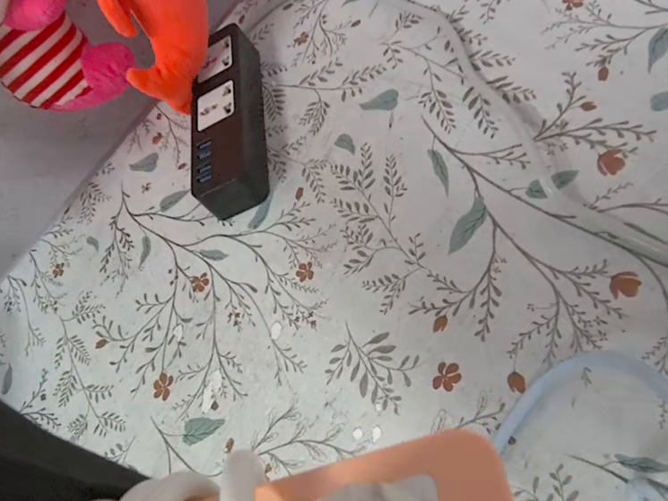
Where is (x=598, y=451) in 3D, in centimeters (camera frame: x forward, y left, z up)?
(27.9, -13.0, -9.2)

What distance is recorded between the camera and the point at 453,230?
0.378m

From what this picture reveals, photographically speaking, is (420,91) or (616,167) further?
(420,91)

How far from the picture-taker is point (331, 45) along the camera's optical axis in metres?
0.514

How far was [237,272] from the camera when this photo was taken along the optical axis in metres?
0.445

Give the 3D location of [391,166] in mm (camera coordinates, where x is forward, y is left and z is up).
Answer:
(425, -41, 53)

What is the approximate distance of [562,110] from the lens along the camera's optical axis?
382 mm

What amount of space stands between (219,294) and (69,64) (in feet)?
0.729

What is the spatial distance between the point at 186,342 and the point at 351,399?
144 mm

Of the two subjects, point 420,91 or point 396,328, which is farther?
point 420,91

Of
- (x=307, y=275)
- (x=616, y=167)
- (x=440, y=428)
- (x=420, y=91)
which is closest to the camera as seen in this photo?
(x=440, y=428)

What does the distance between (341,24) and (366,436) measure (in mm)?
328

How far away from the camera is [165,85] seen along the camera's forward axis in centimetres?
48.9

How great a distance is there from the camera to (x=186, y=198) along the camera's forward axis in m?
0.510

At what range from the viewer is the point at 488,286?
348 mm

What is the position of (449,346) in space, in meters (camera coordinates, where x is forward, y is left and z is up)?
(0.342, -0.068, -0.053)

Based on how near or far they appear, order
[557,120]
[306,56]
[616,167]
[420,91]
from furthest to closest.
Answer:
1. [306,56]
2. [420,91]
3. [557,120]
4. [616,167]

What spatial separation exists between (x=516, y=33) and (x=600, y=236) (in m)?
0.166

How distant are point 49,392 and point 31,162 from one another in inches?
8.72

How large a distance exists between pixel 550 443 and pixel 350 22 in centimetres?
35.9

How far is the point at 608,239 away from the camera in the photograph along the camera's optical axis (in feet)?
1.075

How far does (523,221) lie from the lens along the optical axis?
1.174 ft

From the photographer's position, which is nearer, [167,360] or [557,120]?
[557,120]
